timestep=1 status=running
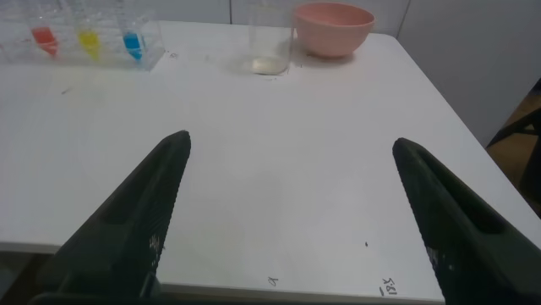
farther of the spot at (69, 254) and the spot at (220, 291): The spot at (220, 291)
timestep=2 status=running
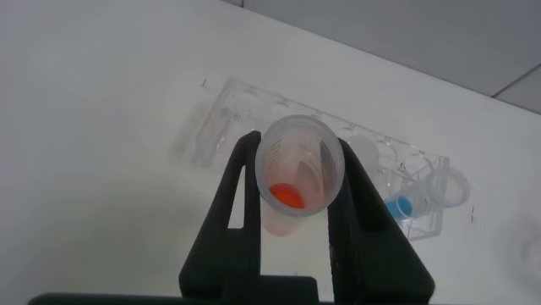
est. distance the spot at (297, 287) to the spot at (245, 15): 43.6 centimetres
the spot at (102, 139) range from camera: 32.5 centimetres
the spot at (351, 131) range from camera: 35.6 centimetres
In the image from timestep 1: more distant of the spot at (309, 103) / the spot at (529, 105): The spot at (529, 105)
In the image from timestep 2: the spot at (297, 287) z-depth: 6.4 centimetres
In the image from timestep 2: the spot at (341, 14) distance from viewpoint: 37.5 centimetres
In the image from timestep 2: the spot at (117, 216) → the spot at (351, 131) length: 29.5 centimetres
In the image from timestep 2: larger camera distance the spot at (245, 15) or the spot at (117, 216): The spot at (245, 15)
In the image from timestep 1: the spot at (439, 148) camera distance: 34.5 centimetres
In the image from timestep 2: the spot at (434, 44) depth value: 36.3 centimetres
